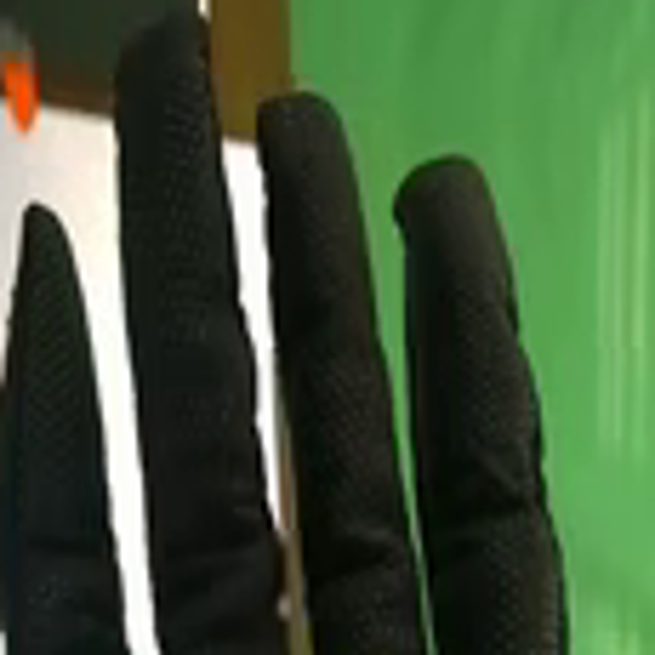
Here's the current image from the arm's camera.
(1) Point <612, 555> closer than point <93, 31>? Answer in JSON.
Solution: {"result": false}
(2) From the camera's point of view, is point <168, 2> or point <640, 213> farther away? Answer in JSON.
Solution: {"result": "point <640, 213>"}
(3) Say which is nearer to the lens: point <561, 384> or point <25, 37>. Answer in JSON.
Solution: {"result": "point <25, 37>"}
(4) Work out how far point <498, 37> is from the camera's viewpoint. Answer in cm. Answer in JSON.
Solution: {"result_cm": 119}
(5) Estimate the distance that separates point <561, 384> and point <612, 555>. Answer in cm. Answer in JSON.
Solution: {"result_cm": 20}
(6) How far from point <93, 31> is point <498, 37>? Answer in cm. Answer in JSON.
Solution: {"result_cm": 105}
